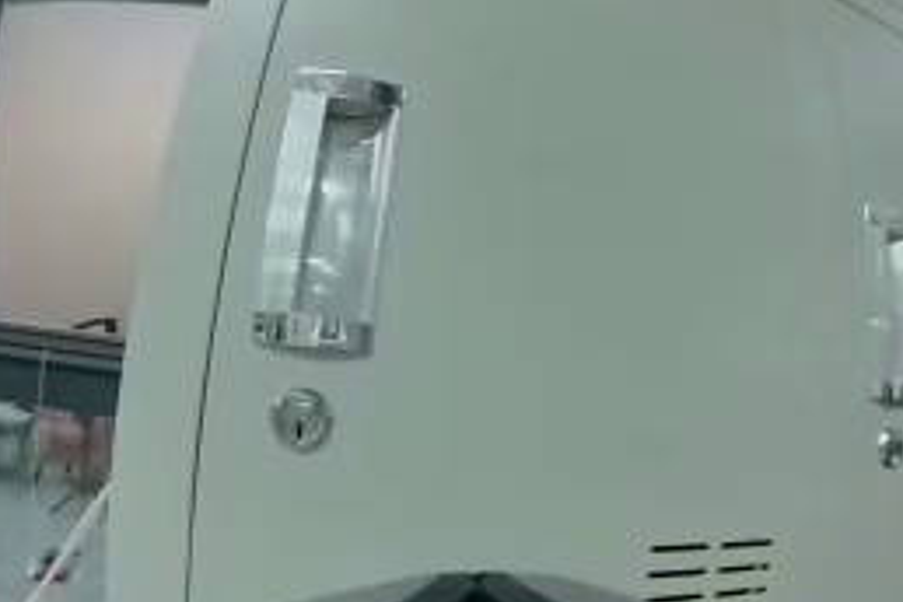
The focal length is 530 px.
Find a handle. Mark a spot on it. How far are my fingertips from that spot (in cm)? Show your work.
Where the fingertips would meet: at (501, 551), depth ≈ 11.0 cm
Handle: at (323, 218), depth ≈ 18.8 cm
Forward = object depth - fingertip depth = 18.8 - 11.0 = 7.8 cm
Right of the fingertips ≈ -6.0 cm
Down from the fingertips ≈ -8.6 cm
Straight-line distance = √(forward² + right² + down²) = √(7.8² + (-6.0)² + (-8.6)²) = 13.1 cm
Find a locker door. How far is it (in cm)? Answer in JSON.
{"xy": [530, 288], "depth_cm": 20.1}
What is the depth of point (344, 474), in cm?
17.8
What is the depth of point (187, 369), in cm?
17.0
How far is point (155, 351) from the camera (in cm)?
16.8
